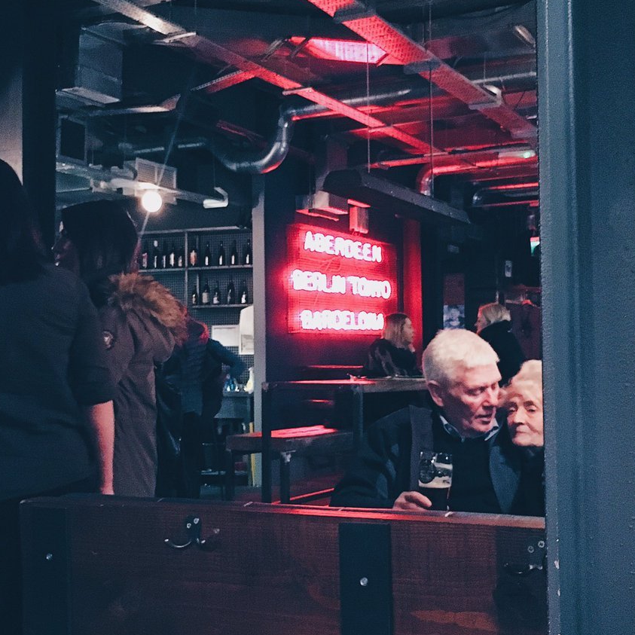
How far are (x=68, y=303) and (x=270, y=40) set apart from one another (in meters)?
4.05

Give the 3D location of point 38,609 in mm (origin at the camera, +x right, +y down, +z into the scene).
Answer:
(-524, 548, 1801)

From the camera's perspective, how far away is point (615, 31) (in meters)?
1.19

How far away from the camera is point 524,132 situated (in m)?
8.10

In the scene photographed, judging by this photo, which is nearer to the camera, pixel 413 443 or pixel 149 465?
pixel 413 443

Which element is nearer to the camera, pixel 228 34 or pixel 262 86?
pixel 228 34

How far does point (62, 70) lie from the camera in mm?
5616

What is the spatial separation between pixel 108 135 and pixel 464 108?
3182 millimetres

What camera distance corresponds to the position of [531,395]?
245 centimetres

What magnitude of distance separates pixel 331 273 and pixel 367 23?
15.6 ft

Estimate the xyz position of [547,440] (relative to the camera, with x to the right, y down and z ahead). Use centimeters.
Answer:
(29, 15, 121)

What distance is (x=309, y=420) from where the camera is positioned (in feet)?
28.7

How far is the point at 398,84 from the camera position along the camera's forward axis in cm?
721

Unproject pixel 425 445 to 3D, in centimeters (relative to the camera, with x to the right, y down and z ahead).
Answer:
(29, 34, 257)

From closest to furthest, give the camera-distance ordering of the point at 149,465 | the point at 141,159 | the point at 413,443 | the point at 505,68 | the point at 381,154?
the point at 413,443
the point at 149,465
the point at 505,68
the point at 141,159
the point at 381,154

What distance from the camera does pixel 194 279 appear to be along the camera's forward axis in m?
10.0

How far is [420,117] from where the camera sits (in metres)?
9.06

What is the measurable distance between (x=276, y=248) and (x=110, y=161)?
1.70 meters

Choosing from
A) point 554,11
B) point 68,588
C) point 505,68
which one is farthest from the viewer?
point 505,68

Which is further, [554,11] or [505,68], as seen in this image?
[505,68]

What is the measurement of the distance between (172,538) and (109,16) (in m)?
4.33

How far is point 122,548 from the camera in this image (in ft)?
5.75

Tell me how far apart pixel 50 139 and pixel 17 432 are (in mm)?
3486
